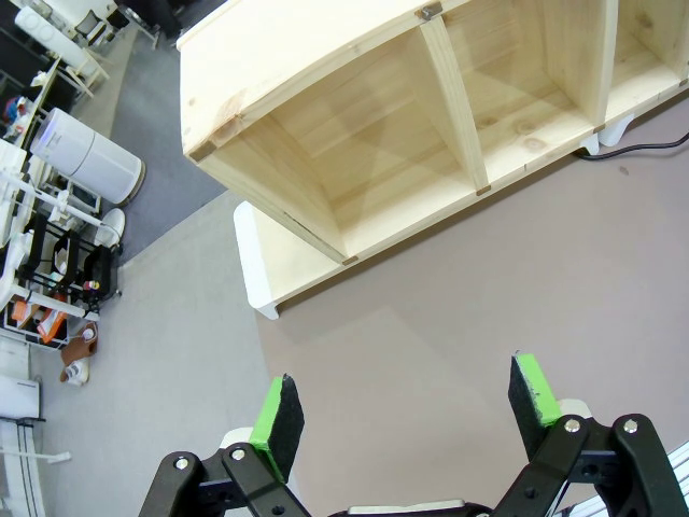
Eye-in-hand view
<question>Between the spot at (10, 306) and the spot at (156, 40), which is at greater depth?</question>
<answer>the spot at (156, 40)</answer>
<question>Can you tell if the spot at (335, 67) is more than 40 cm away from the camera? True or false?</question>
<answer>false</answer>
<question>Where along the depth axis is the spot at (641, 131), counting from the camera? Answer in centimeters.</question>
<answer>42.9 cm</answer>
